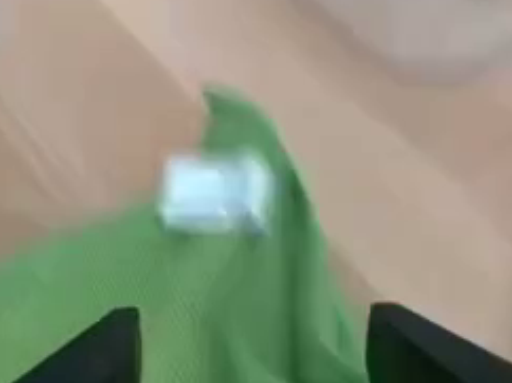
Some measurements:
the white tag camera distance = 21.9 cm.
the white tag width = 3.8 cm.
